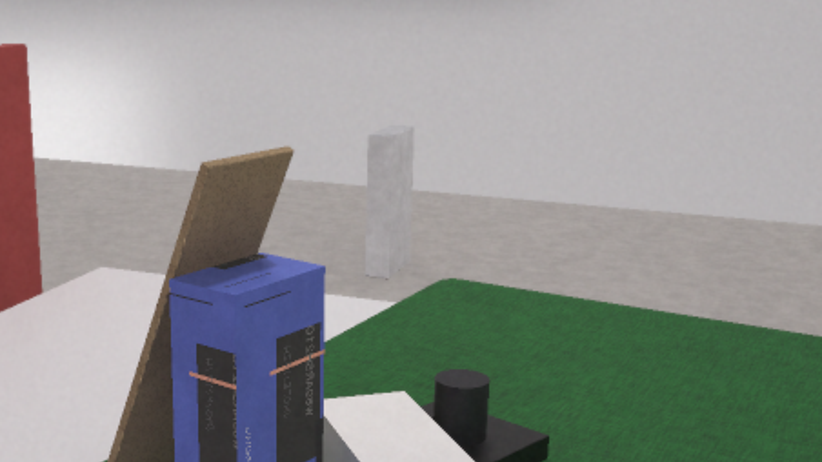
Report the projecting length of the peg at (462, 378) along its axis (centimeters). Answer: roughly 3.7 cm
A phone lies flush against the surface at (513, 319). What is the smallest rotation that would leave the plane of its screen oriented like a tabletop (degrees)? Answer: roughly 0 degrees
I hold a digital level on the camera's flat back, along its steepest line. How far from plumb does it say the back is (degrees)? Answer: roughly 13 degrees
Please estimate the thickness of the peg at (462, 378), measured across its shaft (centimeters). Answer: roughly 3.2 cm
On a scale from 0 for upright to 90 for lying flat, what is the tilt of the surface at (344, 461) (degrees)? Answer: roughly 1 degree
